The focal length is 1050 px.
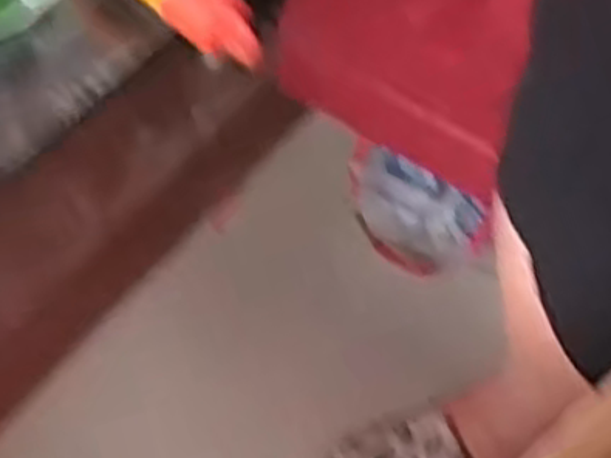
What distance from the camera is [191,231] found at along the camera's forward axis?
0.91 m

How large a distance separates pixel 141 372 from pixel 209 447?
8.5cm

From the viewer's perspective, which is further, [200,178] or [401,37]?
[200,178]

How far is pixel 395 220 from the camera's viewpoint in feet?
3.12

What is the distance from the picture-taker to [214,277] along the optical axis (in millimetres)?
902

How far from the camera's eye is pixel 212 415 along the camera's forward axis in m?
0.86

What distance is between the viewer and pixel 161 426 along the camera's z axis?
85.9 centimetres

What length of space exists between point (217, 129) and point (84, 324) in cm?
20.1

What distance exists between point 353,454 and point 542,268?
343mm

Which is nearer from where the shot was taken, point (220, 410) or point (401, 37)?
point (401, 37)

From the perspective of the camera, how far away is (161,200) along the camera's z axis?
896 mm

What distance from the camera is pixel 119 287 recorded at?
877mm

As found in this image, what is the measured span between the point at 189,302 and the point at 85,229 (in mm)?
108

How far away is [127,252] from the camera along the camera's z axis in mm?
880

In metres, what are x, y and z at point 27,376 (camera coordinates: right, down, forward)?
(-0.221, 0.117, 0.827)

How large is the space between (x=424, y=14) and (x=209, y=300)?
30.8 centimetres

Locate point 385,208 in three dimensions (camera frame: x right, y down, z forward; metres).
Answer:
(0.072, -0.018, 0.949)

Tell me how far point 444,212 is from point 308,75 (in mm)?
197

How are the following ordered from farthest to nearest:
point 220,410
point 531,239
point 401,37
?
point 220,410
point 401,37
point 531,239

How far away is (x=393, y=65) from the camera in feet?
2.58

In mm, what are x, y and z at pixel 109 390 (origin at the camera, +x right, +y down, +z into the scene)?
(-162, 133, 861)

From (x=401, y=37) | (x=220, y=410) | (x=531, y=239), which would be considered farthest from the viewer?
(x=220, y=410)
